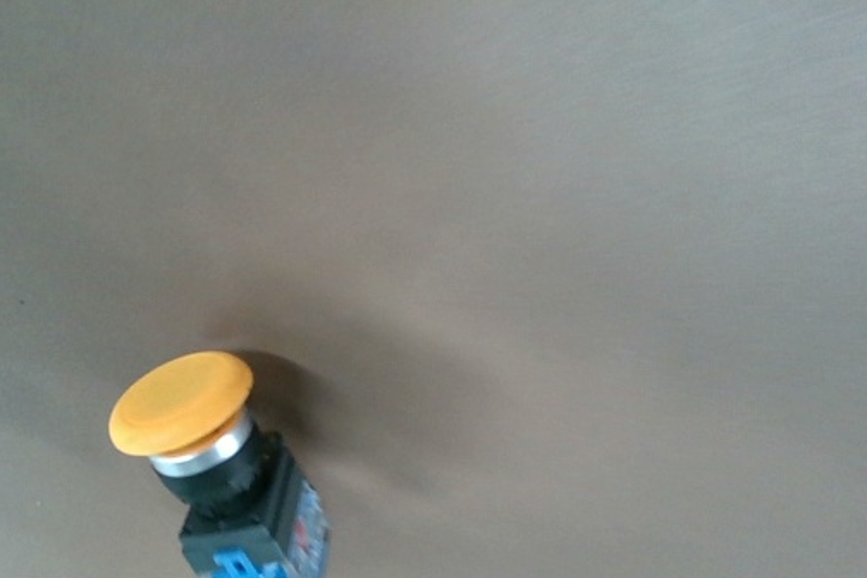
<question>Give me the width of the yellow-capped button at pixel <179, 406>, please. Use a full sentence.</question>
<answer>In reality, the yellow-capped button at pixel <179, 406> is 3.9 cm wide.</answer>
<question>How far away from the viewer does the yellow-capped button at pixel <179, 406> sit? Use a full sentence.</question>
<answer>From where the picture was taken, the yellow-capped button at pixel <179, 406> is about 16.7 cm away.</answer>
